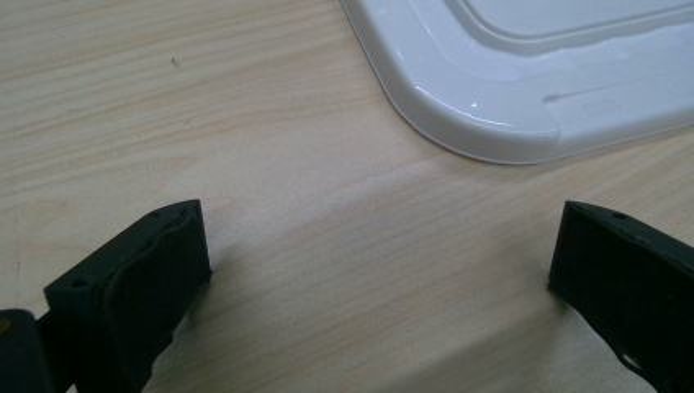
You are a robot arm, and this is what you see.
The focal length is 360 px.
How far would I have to move to get from the spot at pixel <401, 153> to the white lid located at <508, 99> in a straight line?
[A] 0.018 metres [B] 0.004 metres [C] 0.009 metres [D] 0.036 metres
Answer:
[D] 0.036 metres
How far would I have to move to get from the spot at pixel <536, 271> to the spot at pixel <198, 81> in a straight line?
[A] 0.127 metres [B] 0.193 metres
Answer:
[A] 0.127 metres
How far would I have to move to get from the spot at pixel <572, 215> to the spot at pixel <51, 61> in a straight line?
[A] 0.112 metres [B] 0.179 metres [C] 0.070 metres
Answer:
[B] 0.179 metres
How far would I have to move to get from the spot at pixel <331, 136> to the spot at pixel <622, 176> in a straight line?
[A] 0.283 metres [B] 0.163 metres [C] 0.053 metres [D] 0.093 metres
Answer:
[D] 0.093 metres
Tell me the distance from the viewpoint to the white lid located at <508, 99>.
[A] 0.342 metres [B] 0.108 metres [C] 0.609 metres [D] 0.192 metres
Answer:
[B] 0.108 metres
